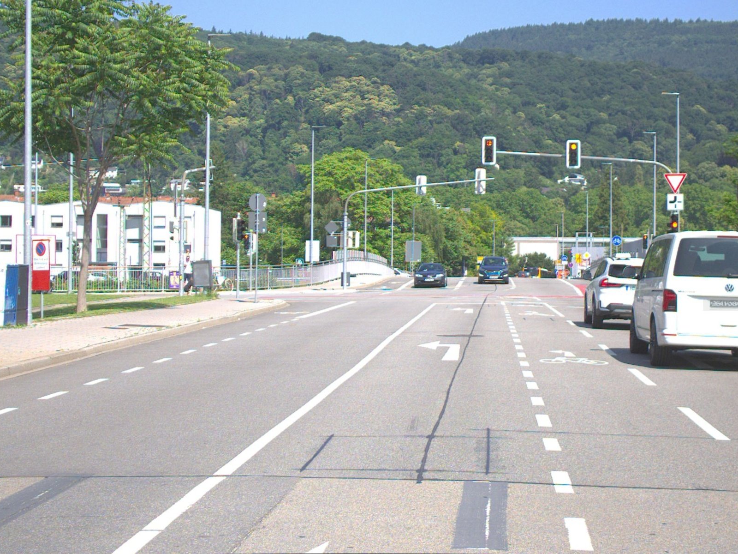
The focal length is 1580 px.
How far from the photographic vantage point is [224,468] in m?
11.4

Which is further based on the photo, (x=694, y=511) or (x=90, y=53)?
(x=90, y=53)

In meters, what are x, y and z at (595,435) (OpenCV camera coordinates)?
(1.94, 1.35, 13.56)

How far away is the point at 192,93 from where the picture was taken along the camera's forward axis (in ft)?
127

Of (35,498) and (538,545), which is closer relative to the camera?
(538,545)

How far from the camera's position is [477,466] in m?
11.4

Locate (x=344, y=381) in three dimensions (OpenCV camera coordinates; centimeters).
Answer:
(-30, 126, 1918)

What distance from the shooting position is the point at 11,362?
69.7 feet

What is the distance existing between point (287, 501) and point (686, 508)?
2.47 meters

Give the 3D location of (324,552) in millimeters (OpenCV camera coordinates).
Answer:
(-230, 1417, 8200)

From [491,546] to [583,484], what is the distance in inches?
99.0

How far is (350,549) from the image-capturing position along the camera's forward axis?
8235 millimetres

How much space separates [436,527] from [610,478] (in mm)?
2520

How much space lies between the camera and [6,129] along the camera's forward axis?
38.0 m

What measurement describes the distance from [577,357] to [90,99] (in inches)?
671

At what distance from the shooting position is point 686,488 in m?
10.7

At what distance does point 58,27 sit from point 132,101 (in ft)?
8.25

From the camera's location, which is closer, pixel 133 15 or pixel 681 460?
pixel 681 460

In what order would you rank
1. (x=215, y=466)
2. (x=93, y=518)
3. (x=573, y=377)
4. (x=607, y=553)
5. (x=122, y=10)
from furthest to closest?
(x=122, y=10) > (x=573, y=377) > (x=215, y=466) > (x=93, y=518) > (x=607, y=553)

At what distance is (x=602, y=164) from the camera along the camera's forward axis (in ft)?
192

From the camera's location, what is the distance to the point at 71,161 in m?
39.0

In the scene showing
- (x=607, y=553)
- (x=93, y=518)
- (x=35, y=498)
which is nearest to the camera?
(x=607, y=553)

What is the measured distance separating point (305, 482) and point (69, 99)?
91.8 feet
